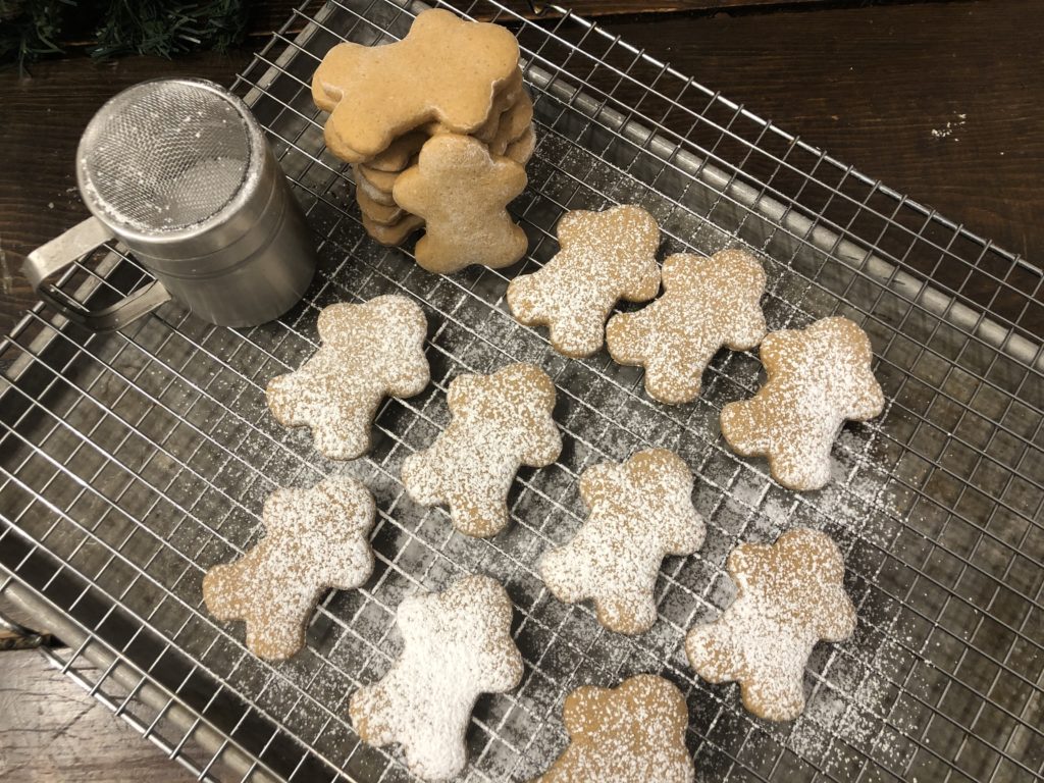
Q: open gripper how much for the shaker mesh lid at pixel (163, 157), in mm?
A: 62 millimeters, roughly.
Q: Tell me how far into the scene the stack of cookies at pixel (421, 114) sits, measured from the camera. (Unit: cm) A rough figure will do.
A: Roughly 47 centimeters from the viewpoint.
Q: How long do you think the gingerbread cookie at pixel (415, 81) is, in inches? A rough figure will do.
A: Probably 3 inches.
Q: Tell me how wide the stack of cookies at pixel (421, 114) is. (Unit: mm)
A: Just about 77 millimeters.
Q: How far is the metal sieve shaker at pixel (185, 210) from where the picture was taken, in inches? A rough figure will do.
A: Roughly 17 inches from the viewpoint.
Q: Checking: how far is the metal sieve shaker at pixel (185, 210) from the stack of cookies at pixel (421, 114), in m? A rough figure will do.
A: Looks like 0.10 meters.
